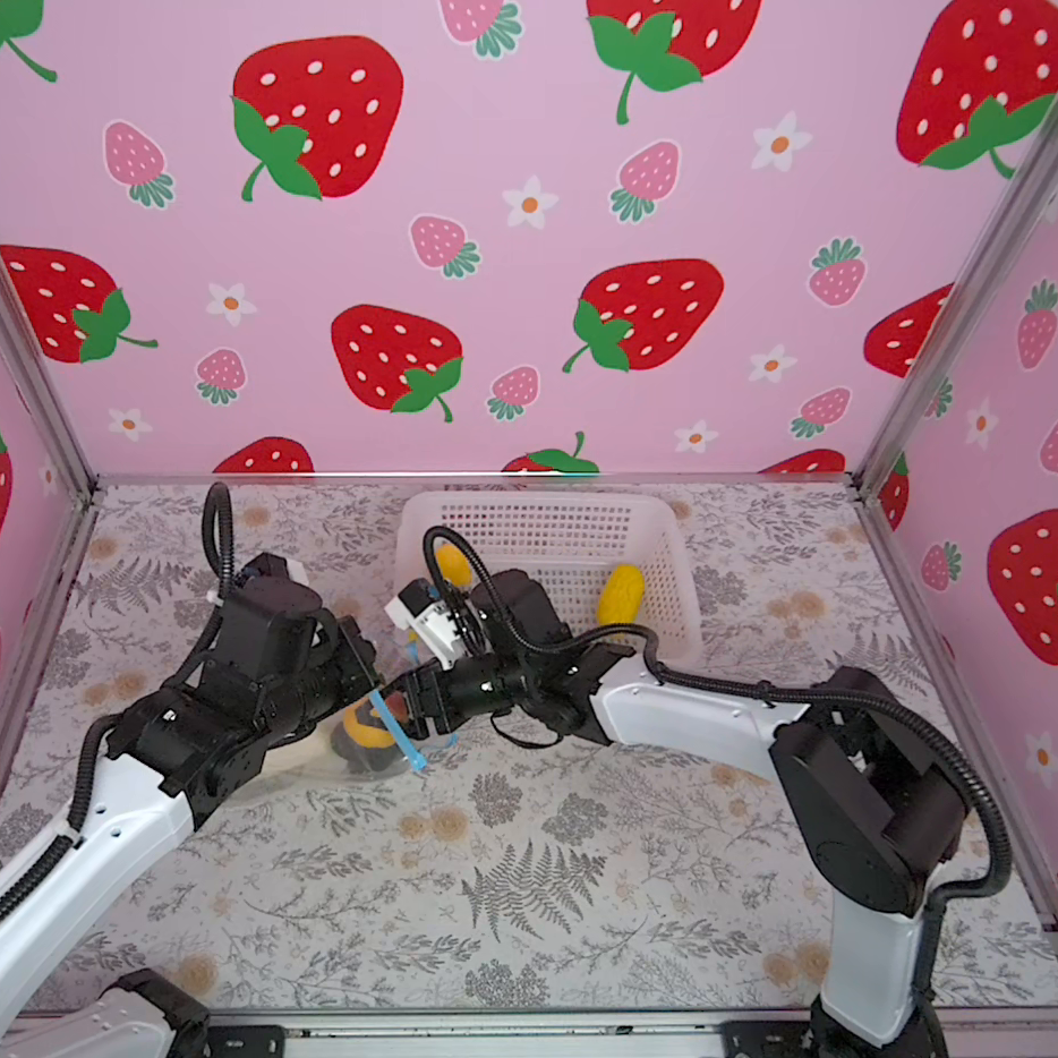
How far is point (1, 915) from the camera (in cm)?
44.0
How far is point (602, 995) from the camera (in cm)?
79.8
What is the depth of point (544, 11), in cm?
81.1
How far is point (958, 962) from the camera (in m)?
0.82
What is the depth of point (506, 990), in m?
0.81
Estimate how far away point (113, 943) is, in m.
0.83
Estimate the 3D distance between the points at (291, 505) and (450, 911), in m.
0.61
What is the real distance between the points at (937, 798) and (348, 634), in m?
0.42
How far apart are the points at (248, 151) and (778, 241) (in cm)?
63.1
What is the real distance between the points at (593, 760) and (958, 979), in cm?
40.2
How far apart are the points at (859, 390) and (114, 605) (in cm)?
106.2
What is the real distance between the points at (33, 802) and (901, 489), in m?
1.23
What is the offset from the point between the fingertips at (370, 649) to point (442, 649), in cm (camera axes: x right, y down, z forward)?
6.8, 0.2, 2.0
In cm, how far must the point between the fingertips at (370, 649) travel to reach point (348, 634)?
11.2
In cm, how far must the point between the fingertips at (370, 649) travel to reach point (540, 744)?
18.7
